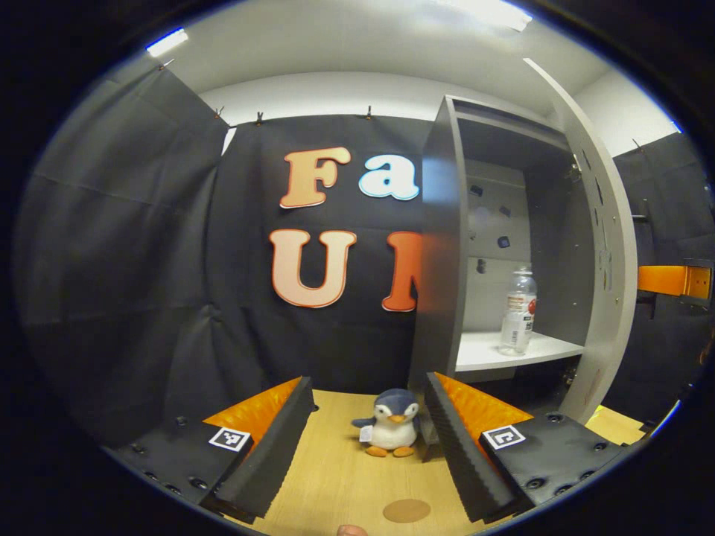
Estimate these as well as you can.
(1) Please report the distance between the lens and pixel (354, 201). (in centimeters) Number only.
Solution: 87.9
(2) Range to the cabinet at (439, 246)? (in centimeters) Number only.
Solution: 50.7
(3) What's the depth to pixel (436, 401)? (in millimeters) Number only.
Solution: 110
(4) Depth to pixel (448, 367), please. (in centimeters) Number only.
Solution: 36.3
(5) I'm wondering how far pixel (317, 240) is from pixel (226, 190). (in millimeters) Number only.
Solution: 429
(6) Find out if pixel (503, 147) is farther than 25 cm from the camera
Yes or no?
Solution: yes
